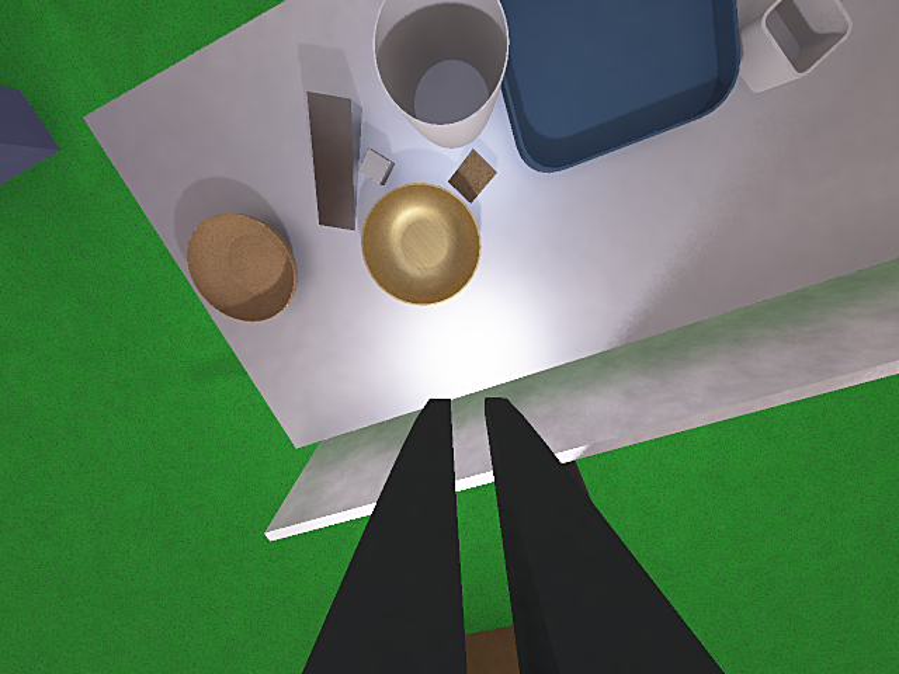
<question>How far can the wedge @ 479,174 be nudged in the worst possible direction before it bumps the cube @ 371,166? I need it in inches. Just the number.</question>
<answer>3.3</answer>
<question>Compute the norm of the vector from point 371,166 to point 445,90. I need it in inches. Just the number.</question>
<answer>5.9</answer>
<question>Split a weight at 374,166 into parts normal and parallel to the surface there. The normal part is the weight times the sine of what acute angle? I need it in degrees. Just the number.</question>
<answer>90</answer>
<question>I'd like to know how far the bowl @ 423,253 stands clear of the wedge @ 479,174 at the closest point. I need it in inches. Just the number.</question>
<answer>1.2</answer>
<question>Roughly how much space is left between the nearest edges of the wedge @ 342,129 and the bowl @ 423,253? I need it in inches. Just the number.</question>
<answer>1.6</answer>
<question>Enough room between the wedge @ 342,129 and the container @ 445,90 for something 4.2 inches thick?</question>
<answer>Nope</answer>
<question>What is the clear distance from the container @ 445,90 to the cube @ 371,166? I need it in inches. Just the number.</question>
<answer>2.3</answer>
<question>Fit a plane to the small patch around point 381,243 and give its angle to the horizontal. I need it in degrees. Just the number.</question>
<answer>39</answer>
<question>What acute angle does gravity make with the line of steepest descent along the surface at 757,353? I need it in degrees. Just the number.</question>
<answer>0</answer>
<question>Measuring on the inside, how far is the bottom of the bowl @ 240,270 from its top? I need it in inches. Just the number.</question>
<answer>1.8</answer>
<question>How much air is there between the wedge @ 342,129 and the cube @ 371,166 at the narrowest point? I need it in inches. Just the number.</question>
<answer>0.4</answer>
